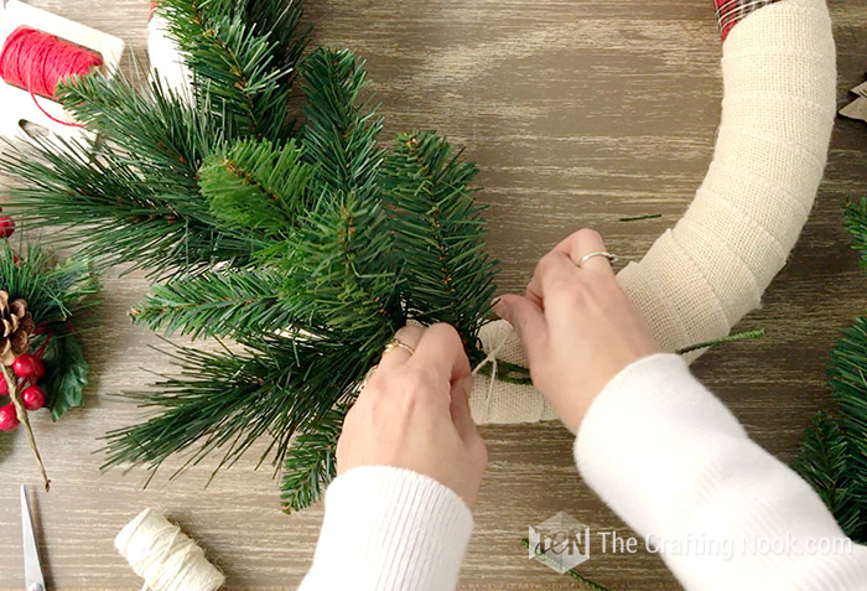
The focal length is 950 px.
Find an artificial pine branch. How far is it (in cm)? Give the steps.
Position in the image: (239, 402)
Edge pixels: (105, 449), (365, 359)
Size in pixels = √((365 − 105)² + (449 − 359)²) = 275 px
Actual size ≈ 20.0 cm
Depth = focal length × actual size / size in pixels = 950 × 20.0 / 275 = 69.1 cm
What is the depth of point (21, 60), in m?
0.890
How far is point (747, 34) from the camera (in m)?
0.779
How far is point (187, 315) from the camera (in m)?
0.637
